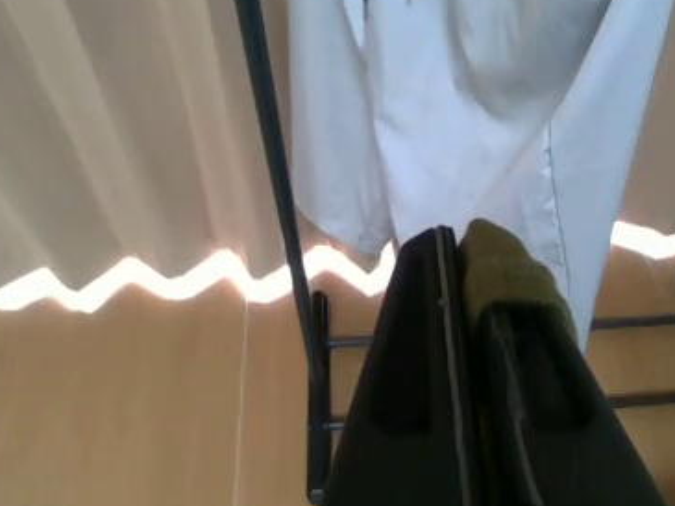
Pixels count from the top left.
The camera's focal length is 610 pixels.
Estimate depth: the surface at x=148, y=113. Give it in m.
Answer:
0.915 m
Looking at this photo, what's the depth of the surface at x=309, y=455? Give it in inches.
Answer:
37.1 in
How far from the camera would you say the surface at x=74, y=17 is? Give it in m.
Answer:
0.800 m
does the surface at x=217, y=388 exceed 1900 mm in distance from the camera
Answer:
no
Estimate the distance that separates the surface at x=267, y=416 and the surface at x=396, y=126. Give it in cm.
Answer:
58.4 cm
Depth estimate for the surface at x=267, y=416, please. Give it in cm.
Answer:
101.4 cm
